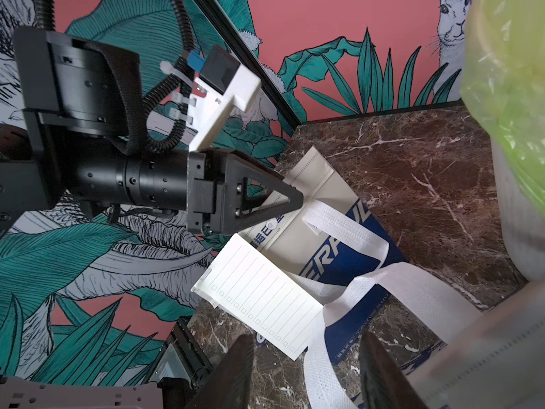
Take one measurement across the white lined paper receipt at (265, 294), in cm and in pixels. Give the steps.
Physical size ≈ 6.9 cm
Edge pixels: (244, 323), (283, 272)
Apparent size = √((283 − 244)² + (323 − 272)²) = 64 px
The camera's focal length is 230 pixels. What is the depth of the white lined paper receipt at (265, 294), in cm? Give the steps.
Depth = focal length × physical size ÷ apparent size = 230 × 6.9 ÷ 64 = 24.8 cm
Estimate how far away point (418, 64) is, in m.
0.499
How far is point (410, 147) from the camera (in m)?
0.507
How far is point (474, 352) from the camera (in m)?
0.099
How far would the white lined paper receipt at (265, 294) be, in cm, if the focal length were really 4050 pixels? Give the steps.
Depth = focal length × physical size ÷ apparent size = 4050 × 6.9 ÷ 64 = 436.6 cm
